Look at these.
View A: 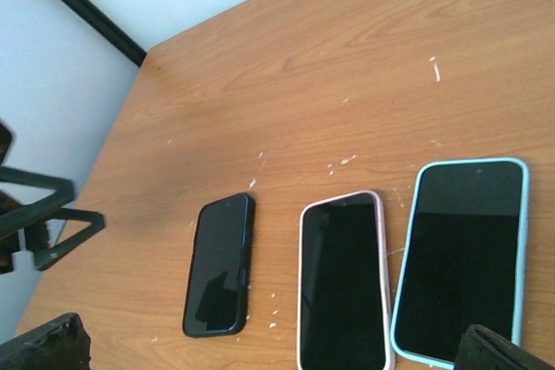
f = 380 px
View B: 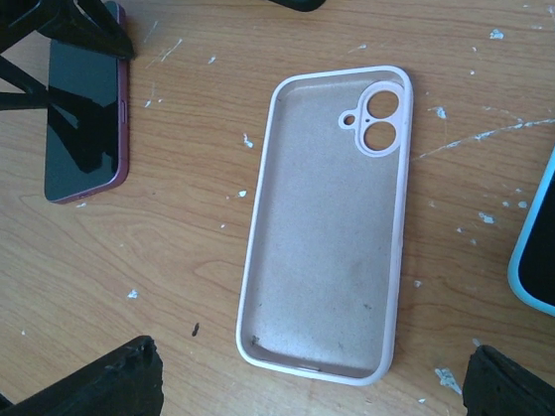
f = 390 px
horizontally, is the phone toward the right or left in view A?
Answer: right
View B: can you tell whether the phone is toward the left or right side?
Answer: left
